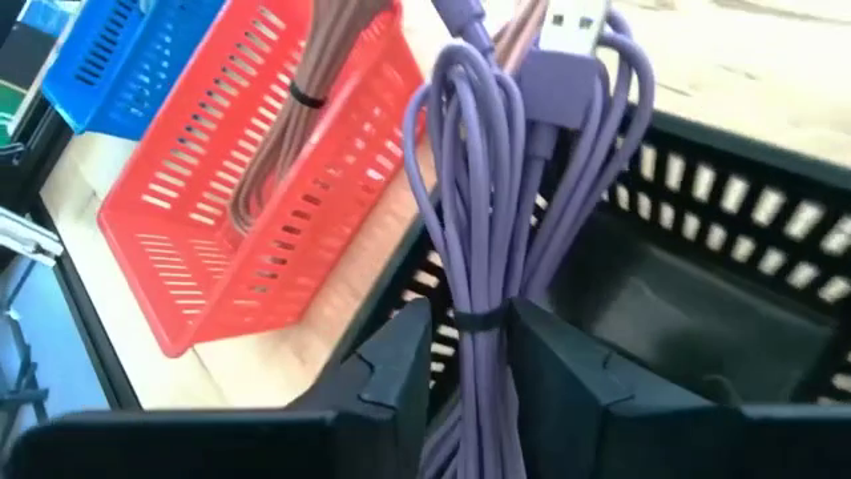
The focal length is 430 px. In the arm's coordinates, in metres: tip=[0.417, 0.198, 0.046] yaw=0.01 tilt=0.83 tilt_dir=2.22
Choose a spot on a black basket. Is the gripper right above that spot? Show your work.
Black basket: pixel (745, 268)
Going straight down, the gripper lands at: (475, 313)
Gap right in the image ≈ 0.060 m
Gap up in the image ≈ 0.013 m
Image right, in the arm's axes = (cos(yaw), sin(yaw)) = (cos(0.01), sin(0.01)) = (1.000, 0.010)
Image up, in the arm's axes = (-sin(yaw), cos(yaw)) = (-0.010, 1.000)
Move = gap right * image right + gap up * image up = 0.060 * (1.000, 0.010) + 0.013 * (-0.010, 1.000) = (0.060, 0.014) m
New position = tip + move = (0.417, 0.198) + (0.060, 0.014) = (0.477, 0.212) m
Distance to move = sqrt(0.060^2 + 0.014^2) = 0.062 m
Lined up (within 0.02 m)? 0.062 >= 0.02, so no
